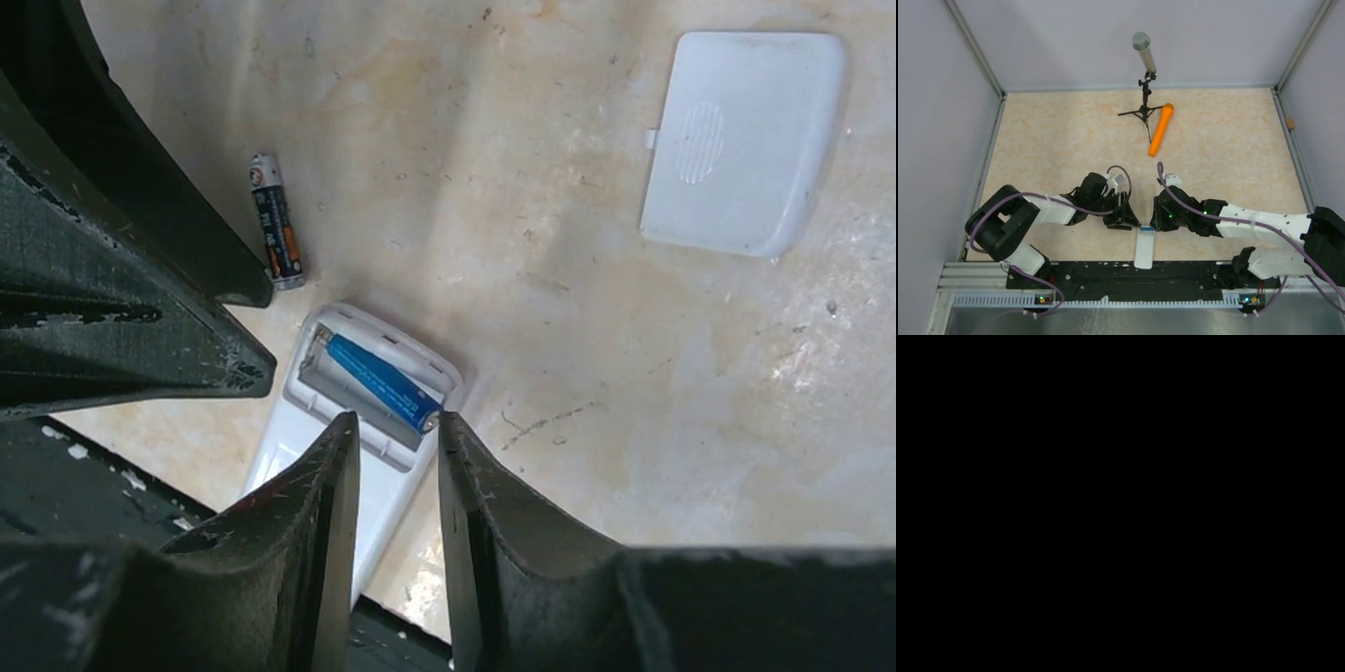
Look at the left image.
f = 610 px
Input: What is the depth gap between the gripper fingertips and the blue battery at (x=383, y=382), along the approach direction only in mm? Digits only.
Output: 26
Input: The white battery cover at (x=740, y=140): left or right of the hand?
Output: right
Input: How far does the camera sit from the white battery cover at (x=740, y=140) in mm? Digits only.
Output: 141
